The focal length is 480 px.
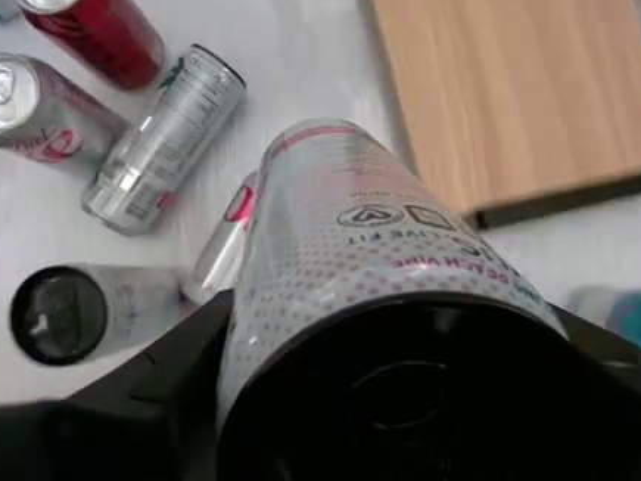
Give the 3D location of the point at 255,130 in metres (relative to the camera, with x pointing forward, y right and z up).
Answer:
(0.423, -0.057, 0.097)

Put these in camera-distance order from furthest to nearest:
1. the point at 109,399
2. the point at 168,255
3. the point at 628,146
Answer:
the point at 168,255 → the point at 628,146 → the point at 109,399

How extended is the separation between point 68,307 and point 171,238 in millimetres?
166

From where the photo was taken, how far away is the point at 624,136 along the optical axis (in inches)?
14.06

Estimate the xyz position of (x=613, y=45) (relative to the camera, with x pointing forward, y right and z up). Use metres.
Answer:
(0.363, 0.229, 0.152)

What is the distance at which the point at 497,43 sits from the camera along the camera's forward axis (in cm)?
37.1

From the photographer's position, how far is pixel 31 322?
0.258m

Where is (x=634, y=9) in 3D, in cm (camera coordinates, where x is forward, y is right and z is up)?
(36.5, 24.6, 18.1)

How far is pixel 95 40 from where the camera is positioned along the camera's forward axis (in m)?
0.337

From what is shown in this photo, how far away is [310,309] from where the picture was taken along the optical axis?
66 millimetres

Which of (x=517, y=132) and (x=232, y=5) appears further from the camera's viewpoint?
(x=232, y=5)

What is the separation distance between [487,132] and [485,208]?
0.060 metres

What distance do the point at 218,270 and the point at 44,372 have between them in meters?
0.199

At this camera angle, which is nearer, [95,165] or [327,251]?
[327,251]

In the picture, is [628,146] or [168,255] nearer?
[628,146]

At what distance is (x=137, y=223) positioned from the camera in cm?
37.7

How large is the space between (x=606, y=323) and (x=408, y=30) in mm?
265

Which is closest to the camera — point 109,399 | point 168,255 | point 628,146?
point 109,399

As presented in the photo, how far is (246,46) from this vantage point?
1.410 ft

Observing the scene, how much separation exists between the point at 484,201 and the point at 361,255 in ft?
1.024

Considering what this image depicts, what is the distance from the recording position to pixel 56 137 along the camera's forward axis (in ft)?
1.076

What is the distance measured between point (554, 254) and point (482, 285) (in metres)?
0.372

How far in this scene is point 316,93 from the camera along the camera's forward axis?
42.2cm
